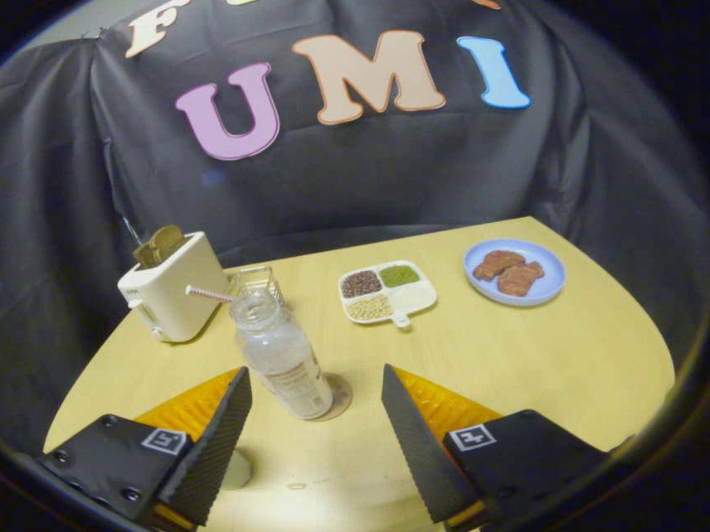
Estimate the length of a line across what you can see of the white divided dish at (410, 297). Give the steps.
Physical span ~ 16.0 cm
Edge pixels: (343, 307), (432, 286)
Span in the image = sqrt((432 - 343)**2 + (307 - 286)**2) = 91 px
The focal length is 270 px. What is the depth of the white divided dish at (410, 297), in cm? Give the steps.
Distance from the camera = focal length * physical span / span in the image = 270 * 16.0 / 91 = 47.5 cm
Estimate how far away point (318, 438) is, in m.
0.255
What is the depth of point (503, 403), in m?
0.226
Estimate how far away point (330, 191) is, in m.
0.745
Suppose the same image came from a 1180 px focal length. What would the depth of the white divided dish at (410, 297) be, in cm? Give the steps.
Distance from the camera = focal length * physical span / span in the image = 1180 * 16.0 / 91 = 207.5 cm
